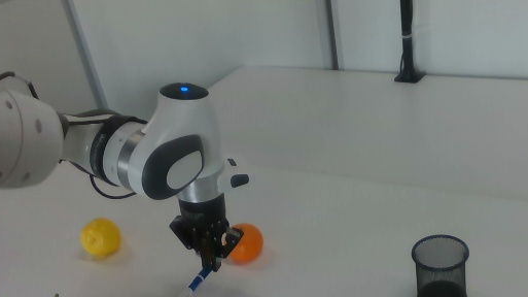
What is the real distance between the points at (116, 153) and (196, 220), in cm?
19.8
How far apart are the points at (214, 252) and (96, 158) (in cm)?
28.5
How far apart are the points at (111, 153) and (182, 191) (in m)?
0.14
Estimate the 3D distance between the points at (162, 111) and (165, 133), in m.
0.04
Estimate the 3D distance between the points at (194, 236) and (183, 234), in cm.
2.8
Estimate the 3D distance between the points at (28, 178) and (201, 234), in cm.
42.5
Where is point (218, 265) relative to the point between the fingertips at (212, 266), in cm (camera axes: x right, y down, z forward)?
1.4, -0.4, -1.9
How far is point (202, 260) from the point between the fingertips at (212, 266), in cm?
2.8
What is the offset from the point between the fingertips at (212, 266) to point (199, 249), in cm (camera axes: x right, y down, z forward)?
-1.7, -3.4, -3.7
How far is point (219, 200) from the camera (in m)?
1.02
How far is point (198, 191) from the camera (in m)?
0.97
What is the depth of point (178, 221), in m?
1.08
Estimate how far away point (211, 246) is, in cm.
107.6
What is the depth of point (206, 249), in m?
1.12
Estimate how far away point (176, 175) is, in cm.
87.7
